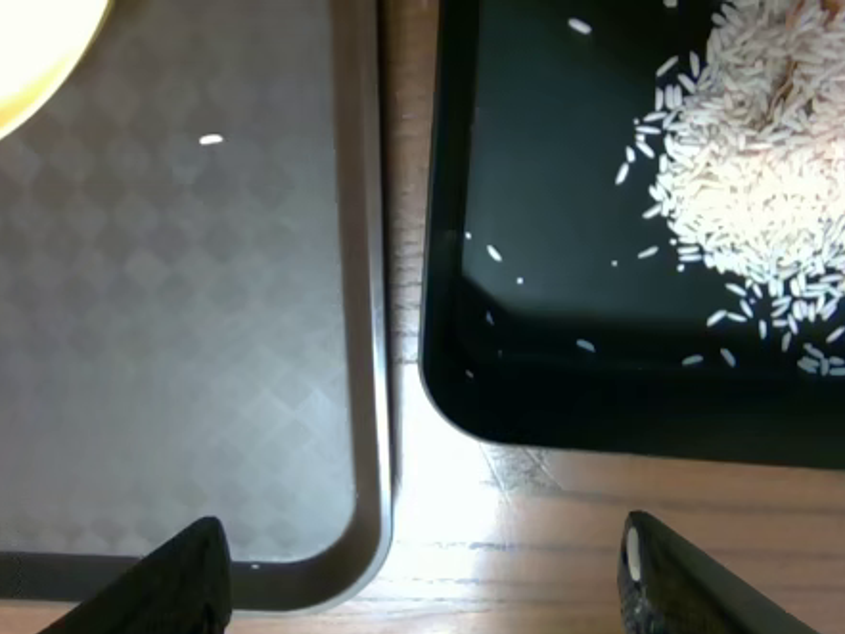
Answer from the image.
**What is the separation between the fingertips and the black tray at (547, 87)? [centimeters] Digits only.**
13.8

